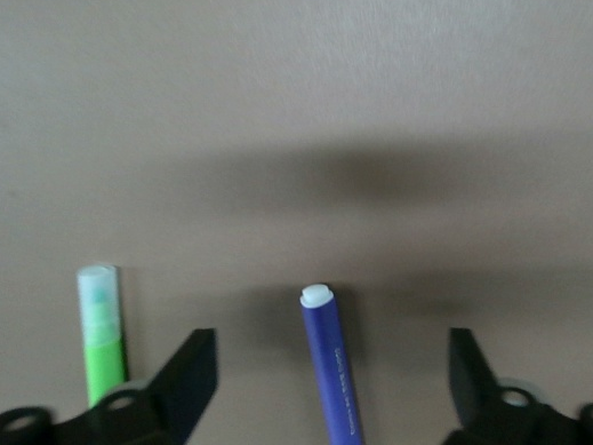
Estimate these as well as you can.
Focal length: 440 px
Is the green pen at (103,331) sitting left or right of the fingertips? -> Left for the green pen at (103,331).
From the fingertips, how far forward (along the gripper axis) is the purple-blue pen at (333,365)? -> Around 0.033 m forward.
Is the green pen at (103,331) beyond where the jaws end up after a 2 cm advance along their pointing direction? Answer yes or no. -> yes
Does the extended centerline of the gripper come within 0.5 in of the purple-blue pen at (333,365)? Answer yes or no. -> no
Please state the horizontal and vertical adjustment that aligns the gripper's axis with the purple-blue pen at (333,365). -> Move 0.002 m left and 0.026 m down.
